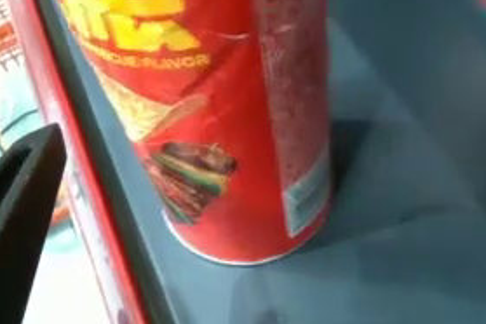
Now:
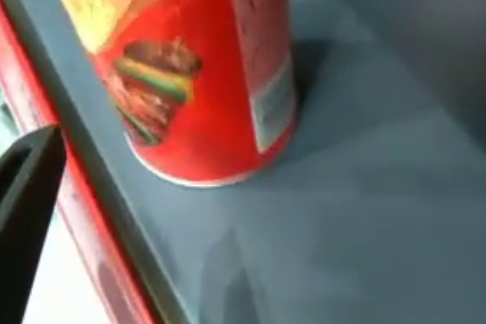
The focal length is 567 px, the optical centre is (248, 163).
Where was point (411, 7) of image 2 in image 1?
[455, 92]
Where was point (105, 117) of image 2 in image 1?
[143, 183]
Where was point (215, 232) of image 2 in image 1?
[240, 311]
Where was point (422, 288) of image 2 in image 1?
out of view
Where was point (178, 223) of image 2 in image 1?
[205, 299]
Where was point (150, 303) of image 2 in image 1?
out of view
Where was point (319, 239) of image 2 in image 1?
out of view
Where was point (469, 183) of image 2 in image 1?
out of view
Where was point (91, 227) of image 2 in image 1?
[120, 294]
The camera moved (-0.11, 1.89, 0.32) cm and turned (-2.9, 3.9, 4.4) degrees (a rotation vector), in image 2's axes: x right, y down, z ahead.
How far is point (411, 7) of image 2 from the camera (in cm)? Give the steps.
Same point in image 1: (455, 92)
Lens distortion: small
Without the rotation = (455, 92) rotated by (2.9, -3.9, -4.4) degrees = (407, 50)
Shift in y = 50 - 7 = 43 px
Pixels from centre = 50 - 163 = -113 px
Depth = (focal length · move down - pixels from centre · move ahead) / shift = (567 · 1.89 - (-113) · 0.32) / 43 = (1071.63 - (-36.16)) / 43 = 1107.79 / 43 = 25.8 cm
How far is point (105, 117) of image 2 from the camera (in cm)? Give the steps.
Same point in image 1: (143, 183)
Lens distortion: small
Without the rotation = (143, 183) rotated by (2.9, -3.9, -4.4) degrees = (103, 164)
Shift in y = 164 - 117 = 47 px
Pixels from centre = 164 - 163 = 1 px
Depth = (focal length · move down - pixels from centre · move ahead) / shift = (567 · 1.89 - 1 · 0.32) / 47 = (1071.63 - 0.32) / 47 = 1071.31 / 47 = 22.8 cm
